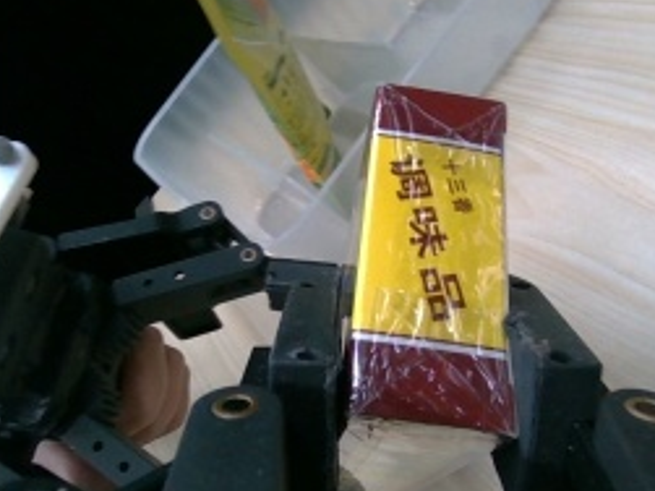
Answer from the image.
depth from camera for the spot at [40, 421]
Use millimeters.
Around 162 millimeters.
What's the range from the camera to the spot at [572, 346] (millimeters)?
Around 74 millimeters.
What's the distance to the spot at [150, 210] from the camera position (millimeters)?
Around 546 millimeters.
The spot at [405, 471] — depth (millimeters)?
Around 92 millimeters.
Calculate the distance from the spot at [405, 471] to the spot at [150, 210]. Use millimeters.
Around 494 millimeters.
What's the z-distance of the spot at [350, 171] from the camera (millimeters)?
Around 272 millimeters.
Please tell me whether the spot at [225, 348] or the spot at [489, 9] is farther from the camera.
The spot at [225, 348].
